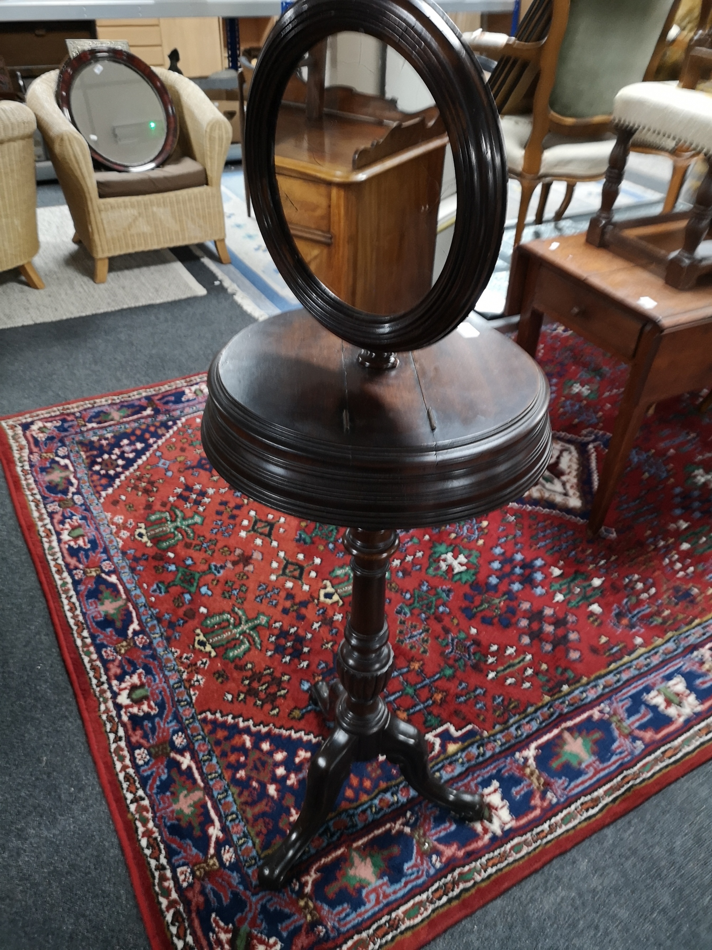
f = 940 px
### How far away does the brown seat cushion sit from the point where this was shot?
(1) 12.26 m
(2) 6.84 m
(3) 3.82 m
(3) 3.82 m

